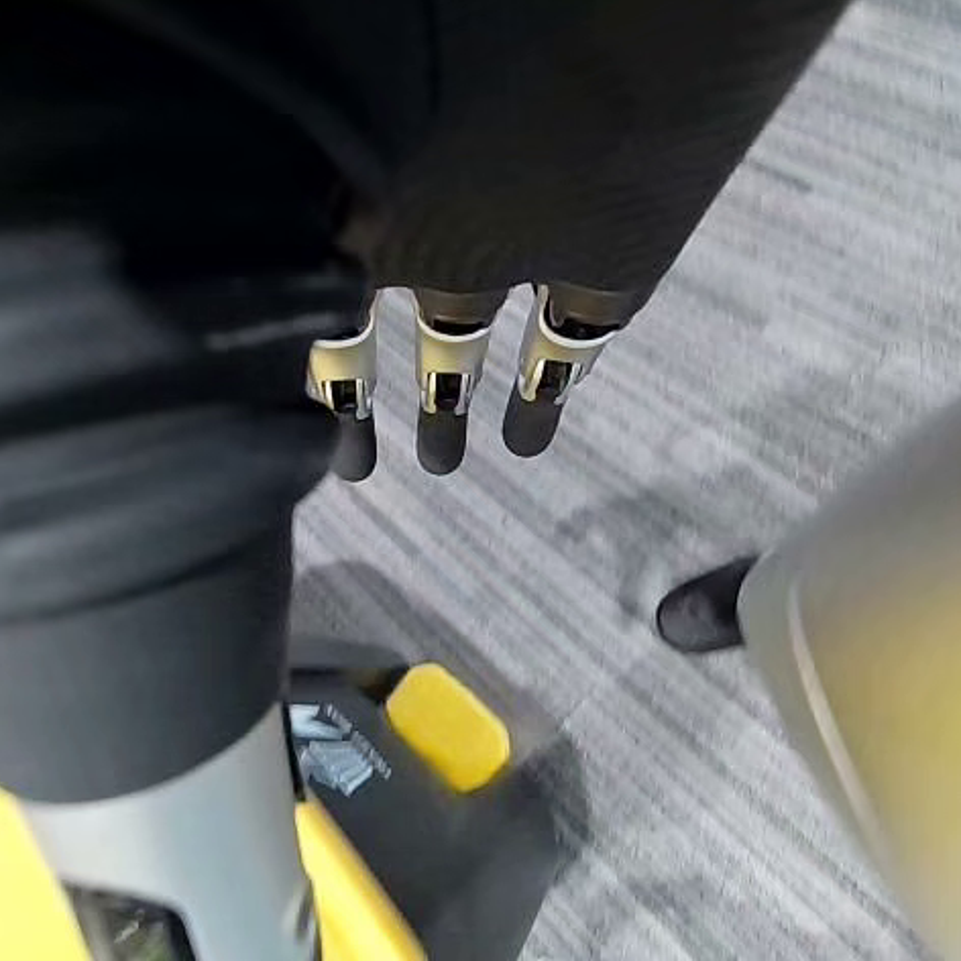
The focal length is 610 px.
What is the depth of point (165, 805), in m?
0.062
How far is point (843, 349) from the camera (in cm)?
52.6
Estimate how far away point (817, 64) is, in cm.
57.5
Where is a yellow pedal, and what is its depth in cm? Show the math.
Pixel: (438, 717)
Edges: (403, 680), (496, 774)
Size in pixels = sqrt((496 - 403)^2 + (774 - 680)^2) = 132 px
True size ≈ 11.6 cm
Distance = focal length * true size / size in pixels = 610 * 11.6 / 132 = 53.6 cm
